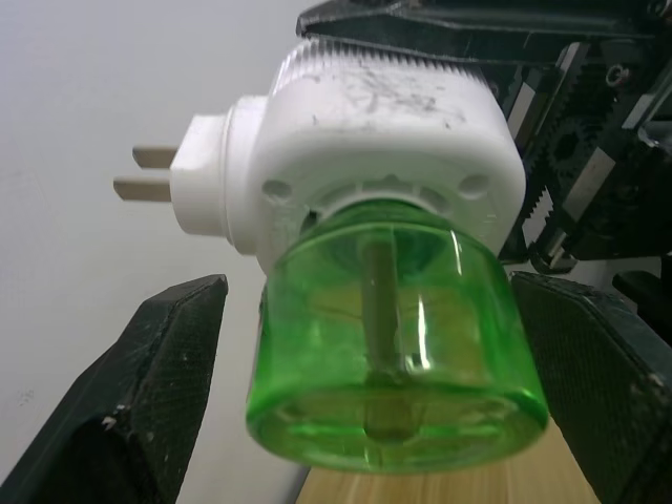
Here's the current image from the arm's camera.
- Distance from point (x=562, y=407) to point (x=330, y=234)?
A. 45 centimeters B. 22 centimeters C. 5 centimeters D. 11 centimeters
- C
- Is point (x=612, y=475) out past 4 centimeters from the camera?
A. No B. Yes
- B
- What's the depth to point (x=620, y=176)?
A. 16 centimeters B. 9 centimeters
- B
